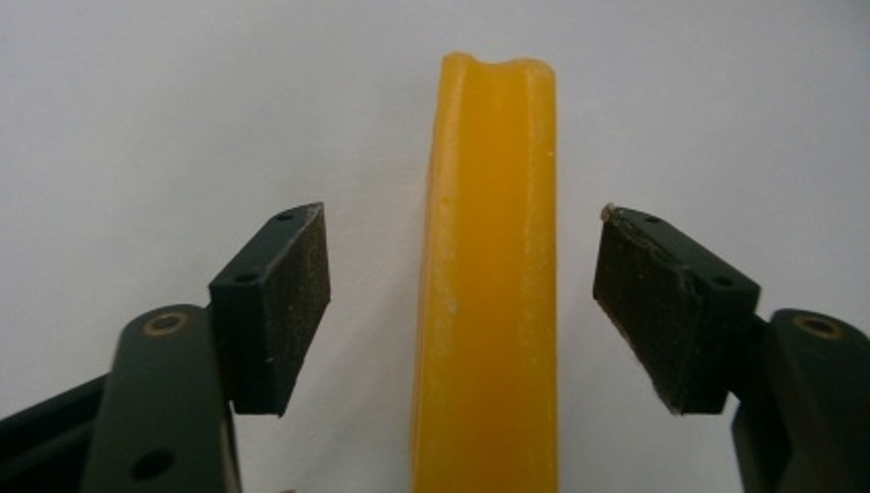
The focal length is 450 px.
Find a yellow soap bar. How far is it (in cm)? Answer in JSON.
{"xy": [485, 446], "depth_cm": 9.6}
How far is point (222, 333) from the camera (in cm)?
7.3
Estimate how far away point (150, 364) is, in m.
0.063
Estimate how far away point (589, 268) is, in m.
0.172
